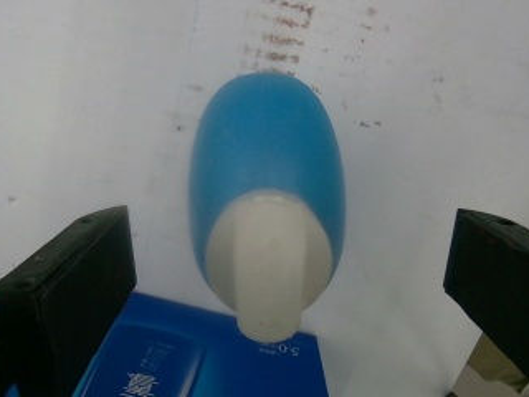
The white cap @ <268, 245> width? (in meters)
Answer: Around 0.031 m across.
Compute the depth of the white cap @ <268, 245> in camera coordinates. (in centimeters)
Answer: Its depth is about 8.6 cm.
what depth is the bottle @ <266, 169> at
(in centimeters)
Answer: Looks like 10.4 cm.
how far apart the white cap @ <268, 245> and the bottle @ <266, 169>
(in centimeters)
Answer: Roughly 2.7 cm.
